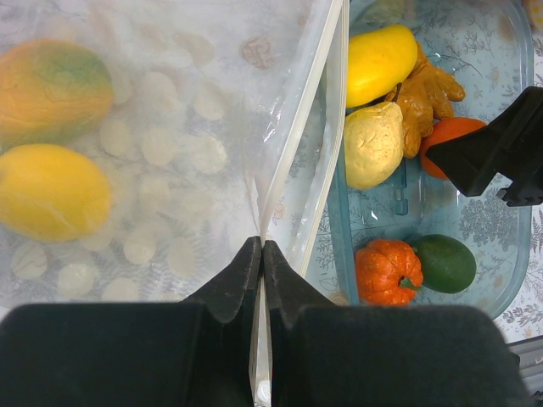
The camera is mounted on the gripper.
delta depth point 122,57 vs point 309,302?
Answer: Point 122,57 sits 20.2cm further back.
If I drew a straight line from point 83,86 to point 122,57, how long would it be?
Answer: 6.1cm or so.
Determine whether point 83,86 is located at a distance greater than 20cm from the camera. Reply YES or NO.
Answer: YES
Which is nearest the camera out of point 107,145 and point 455,287?
Answer: Point 107,145, it seems.
Please determine how far apart point 107,145 and point 250,115 are.
Answer: Just about 13.5cm.
What's the range from the camera to point 476,20?
Answer: About 41.6cm.
Let me know the depth of point 250,115.
Answer: I'd say 32.8cm.
